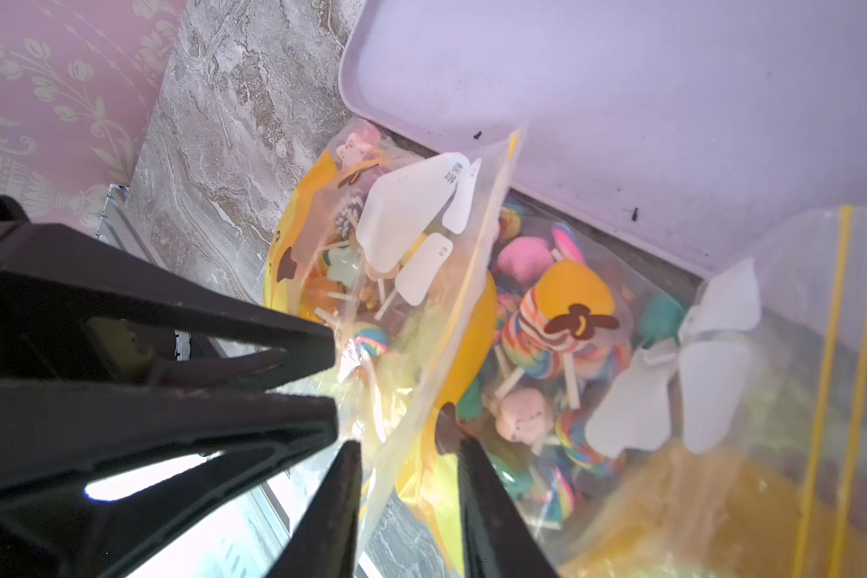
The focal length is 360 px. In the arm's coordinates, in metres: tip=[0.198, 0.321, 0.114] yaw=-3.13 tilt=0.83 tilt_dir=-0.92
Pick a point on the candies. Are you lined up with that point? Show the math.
Candies: at (535, 341)
Going straight down, the gripper lands at: (487, 414)
Offset right in the image ≈ 0.020 m
Offset up in the image ≈ 0.028 m
Image right, in the arm's axes = (cos(yaw), sin(yaw)) = (cos(-3.13), sin(-3.13)) = (-1.000, -0.012)
Image up, in the arm's axes = (-sin(yaw), cos(yaw)) = (0.012, -1.000)
Move = offset right × image right + offset up × image up = 0.020 × (-1.000, -0.012) + 0.028 × (0.012, -1.000) = (-0.020, -0.028) m
Target = tip + move = (0.198, 0.321) + (-0.020, -0.028) = (0.178, 0.293) m
Distance to move = √((-0.020)² + (-0.028)²) = 0.034 m
Lined up (within 0.02 m)? 0.034 ≥ 0.02, so no
